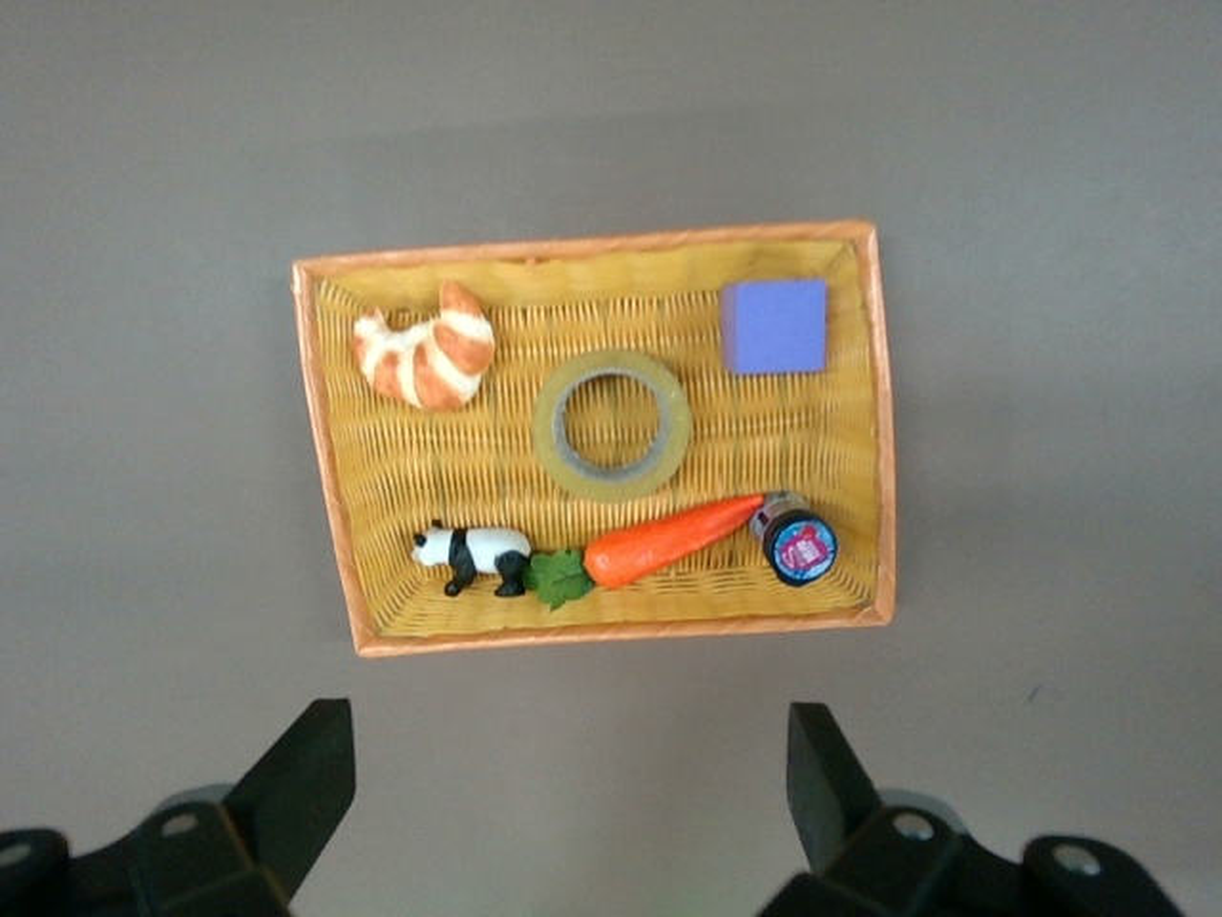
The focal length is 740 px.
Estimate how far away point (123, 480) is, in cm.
57.9
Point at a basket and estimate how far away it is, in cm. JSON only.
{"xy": [401, 467], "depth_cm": 57.3}
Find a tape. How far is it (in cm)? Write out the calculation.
Location: (596, 482)
Edge pixels: (533, 426), (690, 426)
Span in pixels = 690 - 533 = 157 px
Real span ~ 11.1 cm
Distance from the camera = focal length * real span / span in pixels = 740 * 11.1 / 157 = 52.3 cm
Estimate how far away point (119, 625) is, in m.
0.60
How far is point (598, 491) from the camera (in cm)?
53.6
